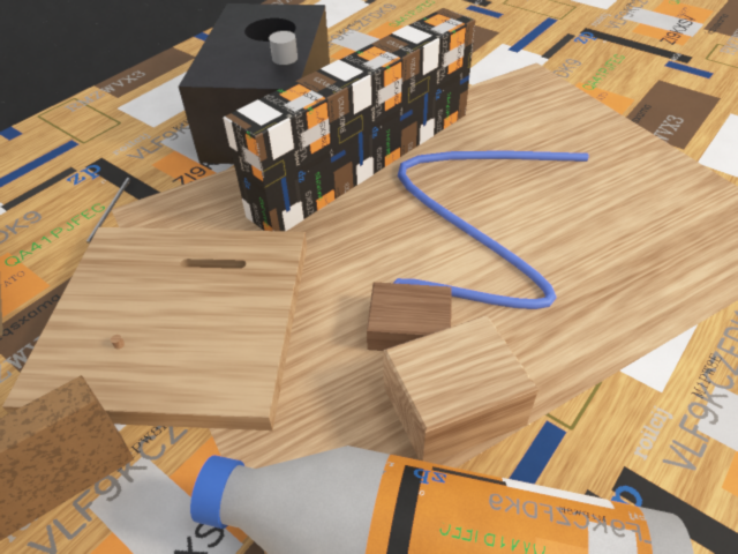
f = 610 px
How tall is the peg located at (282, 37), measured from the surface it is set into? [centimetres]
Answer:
1.7
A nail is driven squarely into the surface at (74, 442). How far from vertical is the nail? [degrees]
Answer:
90
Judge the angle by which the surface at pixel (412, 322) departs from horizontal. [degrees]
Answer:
0
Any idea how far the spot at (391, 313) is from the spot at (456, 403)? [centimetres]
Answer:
8.1
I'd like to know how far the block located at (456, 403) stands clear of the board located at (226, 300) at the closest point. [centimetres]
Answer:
6.0
